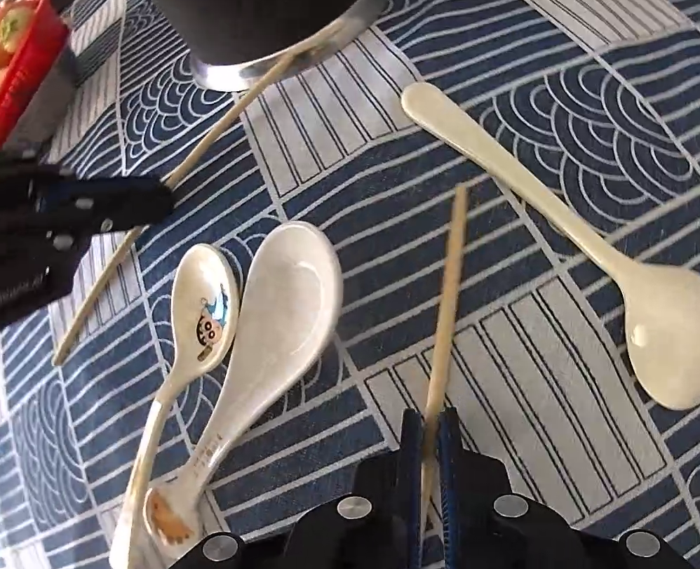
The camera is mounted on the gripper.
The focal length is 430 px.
distance the spot at (208, 39) and the spot at (183, 511)
Measure in millimeters. Roughly is fine. 205 millimetres
What's the depth of the spot at (183, 511) in this frame in millimeters? Roughly is fine. 142 millimetres
The spot at (359, 525) is how far from the camera in millimeters? Roughly is fine. 72 millimetres
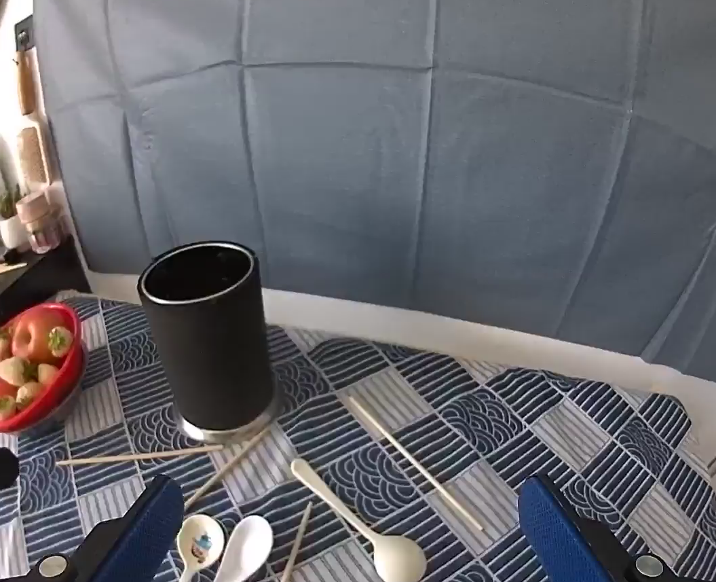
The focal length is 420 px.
distance the spot at (544, 412) and the spot at (569, 221)
Measure in millimeters. Roughly is fine. 216 millimetres
What's the depth of the spot at (558, 341) in this frame in millimeters? Roughly is fine. 513 millimetres
The spot at (46, 336) is how far from the camera in millimeters? Roughly is fine. 357 millimetres
